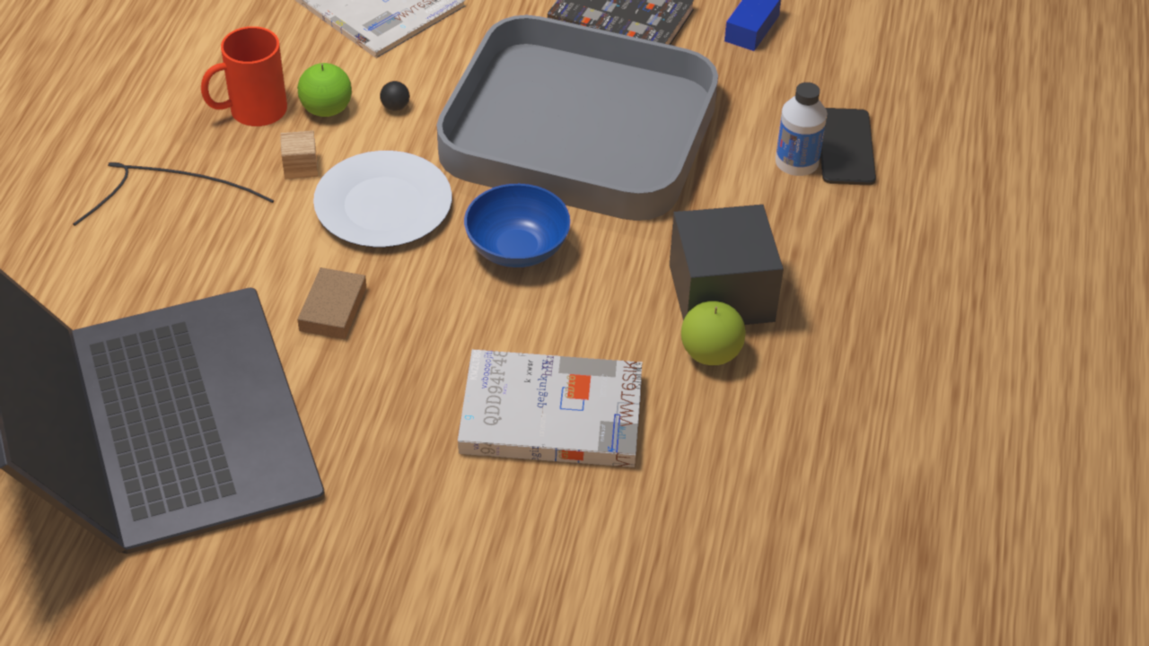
1. Is it the block seen at [751, 22] or the box seen at [332, 303] that's farther from the camera?
A) the box B) the block
B
2. Tell me how far into the scene the book seen at [551, 408] sits, measured from the camera.
A) 4.3 feet B) 6.6 feet
B
3. Straight-line distance, the surface at [225, 570] to the box seen at [332, 303]?
A) 0.5 feet B) 1.2 feet C) 0.8 feet
B
4. Distance of the surface at [118, 536] from camera < 13 feet?
A) No B) Yes
B
